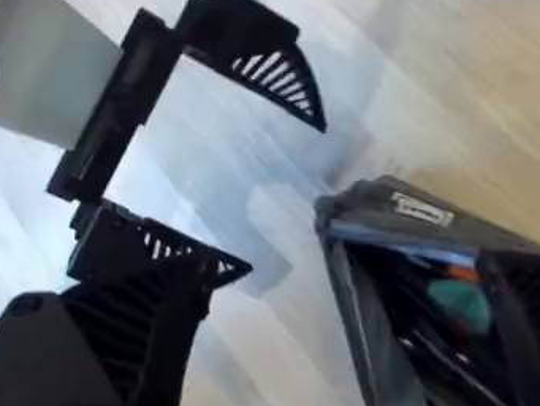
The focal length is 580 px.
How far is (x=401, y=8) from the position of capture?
1.294ft

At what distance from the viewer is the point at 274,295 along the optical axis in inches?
16.37

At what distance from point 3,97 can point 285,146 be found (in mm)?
222

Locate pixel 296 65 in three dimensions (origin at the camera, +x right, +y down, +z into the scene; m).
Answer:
(0.016, -0.080, 0.339)

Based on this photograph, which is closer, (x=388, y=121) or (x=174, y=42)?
(x=174, y=42)

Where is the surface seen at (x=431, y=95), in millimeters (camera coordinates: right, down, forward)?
(107, -71, 376)

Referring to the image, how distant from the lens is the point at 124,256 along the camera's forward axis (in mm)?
321

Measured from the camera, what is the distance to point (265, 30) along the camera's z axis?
0.323m

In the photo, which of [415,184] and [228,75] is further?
[415,184]

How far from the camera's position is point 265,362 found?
0.413 m

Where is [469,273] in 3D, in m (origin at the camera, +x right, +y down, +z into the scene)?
(0.109, 0.039, 0.306)

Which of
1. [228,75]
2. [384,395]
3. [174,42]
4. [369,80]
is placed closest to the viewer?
[384,395]

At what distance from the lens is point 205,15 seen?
0.309 meters

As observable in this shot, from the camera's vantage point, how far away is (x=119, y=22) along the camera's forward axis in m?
0.517

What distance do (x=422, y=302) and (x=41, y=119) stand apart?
0.702ft

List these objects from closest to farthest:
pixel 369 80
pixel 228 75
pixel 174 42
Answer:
pixel 174 42 < pixel 228 75 < pixel 369 80

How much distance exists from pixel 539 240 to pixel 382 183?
10.2 centimetres

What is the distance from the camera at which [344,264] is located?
29.7 cm

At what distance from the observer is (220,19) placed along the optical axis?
31.4cm

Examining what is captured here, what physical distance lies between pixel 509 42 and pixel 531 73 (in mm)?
26

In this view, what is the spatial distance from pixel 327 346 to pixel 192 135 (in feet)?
0.639

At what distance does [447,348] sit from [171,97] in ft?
0.966

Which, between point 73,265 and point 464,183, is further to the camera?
point 464,183
